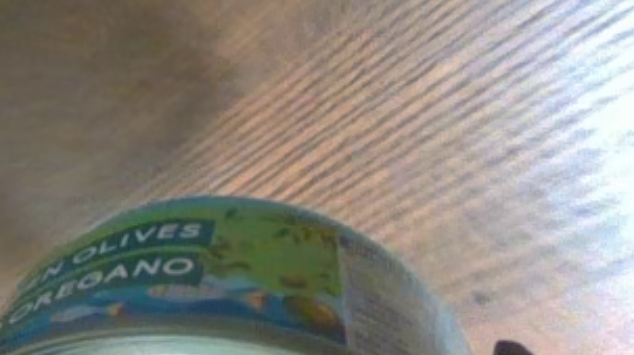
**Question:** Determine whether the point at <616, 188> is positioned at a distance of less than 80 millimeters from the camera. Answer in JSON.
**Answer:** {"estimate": false}

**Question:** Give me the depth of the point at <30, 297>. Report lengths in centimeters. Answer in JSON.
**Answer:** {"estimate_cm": 7}

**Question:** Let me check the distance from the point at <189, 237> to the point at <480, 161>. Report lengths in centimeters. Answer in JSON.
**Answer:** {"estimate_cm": 10}

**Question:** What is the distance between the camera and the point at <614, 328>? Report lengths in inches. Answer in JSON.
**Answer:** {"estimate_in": 7}

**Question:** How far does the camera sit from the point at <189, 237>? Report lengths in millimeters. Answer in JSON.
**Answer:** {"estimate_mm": 74}

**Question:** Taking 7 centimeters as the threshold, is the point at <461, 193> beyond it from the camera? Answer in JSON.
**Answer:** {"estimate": true}

